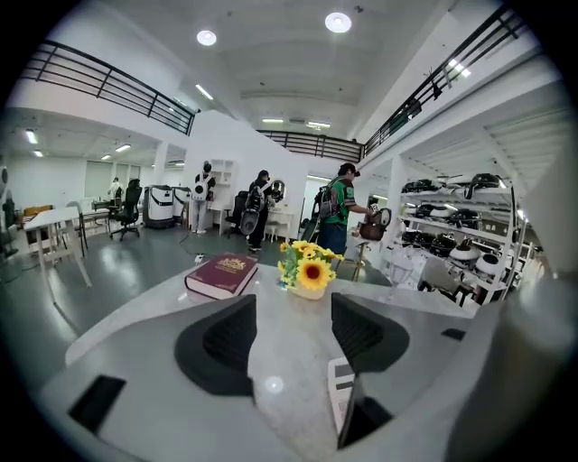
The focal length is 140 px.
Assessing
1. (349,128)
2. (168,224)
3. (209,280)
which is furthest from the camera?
(349,128)

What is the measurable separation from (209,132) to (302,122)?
355.3 centimetres

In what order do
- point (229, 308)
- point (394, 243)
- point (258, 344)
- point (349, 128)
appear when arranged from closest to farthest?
point (229, 308), point (258, 344), point (394, 243), point (349, 128)

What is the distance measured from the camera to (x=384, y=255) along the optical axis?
7.772ft

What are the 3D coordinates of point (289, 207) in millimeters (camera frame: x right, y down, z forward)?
(-66, -595, 3499)

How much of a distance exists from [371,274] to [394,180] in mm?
1935

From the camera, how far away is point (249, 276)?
1.479 ft

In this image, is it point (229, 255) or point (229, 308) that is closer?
point (229, 308)

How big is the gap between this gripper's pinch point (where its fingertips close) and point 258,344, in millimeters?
237

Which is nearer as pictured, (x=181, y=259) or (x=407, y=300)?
(x=407, y=300)

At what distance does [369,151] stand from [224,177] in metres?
4.673

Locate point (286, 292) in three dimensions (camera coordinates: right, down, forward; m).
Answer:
(-0.018, 0.210, 0.433)

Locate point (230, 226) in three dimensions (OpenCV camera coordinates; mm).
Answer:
(-1678, -111, 3571)

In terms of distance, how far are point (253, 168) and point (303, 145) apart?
233.4 cm

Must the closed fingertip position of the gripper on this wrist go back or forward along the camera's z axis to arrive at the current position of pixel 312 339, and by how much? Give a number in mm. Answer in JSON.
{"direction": "forward", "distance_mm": 155}

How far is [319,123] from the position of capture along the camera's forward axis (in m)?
4.583

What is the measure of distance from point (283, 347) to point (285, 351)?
1.0 cm

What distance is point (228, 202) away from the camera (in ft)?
11.479

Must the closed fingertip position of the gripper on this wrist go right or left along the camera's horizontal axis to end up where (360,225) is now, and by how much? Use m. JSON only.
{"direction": "right", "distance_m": 0.987}

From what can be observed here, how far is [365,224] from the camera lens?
5.876 ft

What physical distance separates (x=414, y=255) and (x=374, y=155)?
110.12 inches

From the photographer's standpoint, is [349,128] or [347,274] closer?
[347,274]

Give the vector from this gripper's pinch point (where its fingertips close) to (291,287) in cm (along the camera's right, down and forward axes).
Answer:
(-1.0, 10.4, 24.9)

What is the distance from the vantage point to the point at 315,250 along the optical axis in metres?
0.430

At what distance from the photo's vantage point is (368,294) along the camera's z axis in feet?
1.558

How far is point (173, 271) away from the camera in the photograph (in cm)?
148.1

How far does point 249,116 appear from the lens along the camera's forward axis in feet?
15.188
